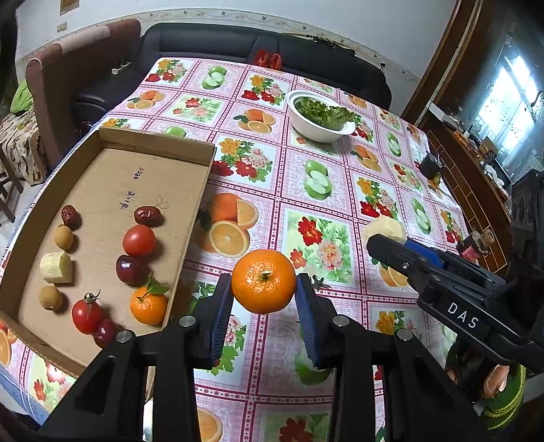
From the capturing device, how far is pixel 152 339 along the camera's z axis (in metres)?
0.07

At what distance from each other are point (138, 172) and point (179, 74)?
323mm

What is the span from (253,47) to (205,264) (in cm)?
143.5

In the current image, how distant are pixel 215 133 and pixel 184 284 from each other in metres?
0.26

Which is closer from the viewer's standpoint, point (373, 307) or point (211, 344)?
point (211, 344)

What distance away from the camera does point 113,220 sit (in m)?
0.21

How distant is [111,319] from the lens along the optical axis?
0.491 ft

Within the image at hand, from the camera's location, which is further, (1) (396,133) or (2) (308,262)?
(1) (396,133)

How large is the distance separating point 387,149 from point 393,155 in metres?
0.02

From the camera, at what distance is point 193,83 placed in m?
0.41

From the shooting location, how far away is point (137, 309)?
144 mm

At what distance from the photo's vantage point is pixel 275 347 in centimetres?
18.8

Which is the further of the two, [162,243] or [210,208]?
[210,208]

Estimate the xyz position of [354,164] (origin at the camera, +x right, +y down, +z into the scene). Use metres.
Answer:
(0.164, -0.113, 0.401)

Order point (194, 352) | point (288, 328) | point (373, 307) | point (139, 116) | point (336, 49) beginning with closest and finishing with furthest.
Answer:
point (194, 352) → point (288, 328) → point (373, 307) → point (139, 116) → point (336, 49)

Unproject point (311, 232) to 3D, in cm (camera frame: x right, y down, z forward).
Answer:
(5.2, 1.5, 28.2)

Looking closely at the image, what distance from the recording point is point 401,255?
130mm

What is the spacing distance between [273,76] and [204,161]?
0.34 m

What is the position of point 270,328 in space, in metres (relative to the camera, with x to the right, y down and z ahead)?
(-0.001, 0.107, 0.198)

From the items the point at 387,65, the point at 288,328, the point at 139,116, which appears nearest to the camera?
the point at 288,328

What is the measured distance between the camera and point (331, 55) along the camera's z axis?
113.9cm

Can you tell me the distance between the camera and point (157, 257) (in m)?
0.20

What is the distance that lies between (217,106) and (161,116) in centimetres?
12.0
